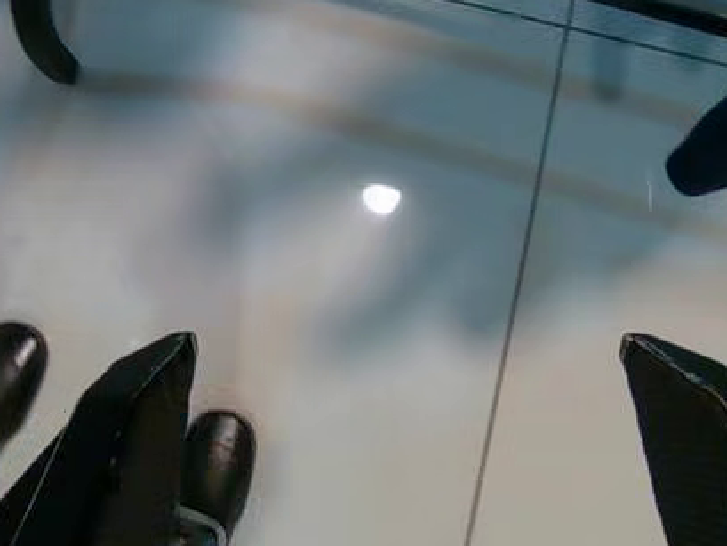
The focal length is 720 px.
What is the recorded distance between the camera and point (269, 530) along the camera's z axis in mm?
667

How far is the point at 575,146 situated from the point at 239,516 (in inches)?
18.38

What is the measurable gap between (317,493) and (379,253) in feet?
0.754

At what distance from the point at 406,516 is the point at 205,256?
305 millimetres

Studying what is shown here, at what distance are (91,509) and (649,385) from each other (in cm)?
7.8

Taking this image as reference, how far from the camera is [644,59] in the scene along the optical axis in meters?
0.703

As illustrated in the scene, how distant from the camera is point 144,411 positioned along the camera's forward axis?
0.088 metres

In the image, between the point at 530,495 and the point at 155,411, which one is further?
the point at 530,495

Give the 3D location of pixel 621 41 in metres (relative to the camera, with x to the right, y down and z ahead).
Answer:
(0.249, -0.224, 0.702)

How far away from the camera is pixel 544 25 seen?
0.696 m

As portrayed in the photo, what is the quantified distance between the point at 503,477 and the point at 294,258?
28.5 cm

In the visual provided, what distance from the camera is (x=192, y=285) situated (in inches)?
26.26

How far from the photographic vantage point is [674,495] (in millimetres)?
100

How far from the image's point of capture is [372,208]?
0.684 meters

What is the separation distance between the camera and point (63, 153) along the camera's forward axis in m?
0.660

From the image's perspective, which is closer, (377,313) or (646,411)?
(646,411)

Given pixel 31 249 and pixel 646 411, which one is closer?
pixel 646 411

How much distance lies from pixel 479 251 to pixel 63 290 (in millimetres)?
388

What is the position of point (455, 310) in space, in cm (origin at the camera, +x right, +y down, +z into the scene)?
(8.7, 3.5, 68.7)

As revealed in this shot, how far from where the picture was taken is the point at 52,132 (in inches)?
25.97

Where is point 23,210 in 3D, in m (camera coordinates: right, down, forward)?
(-0.313, -0.057, 0.657)
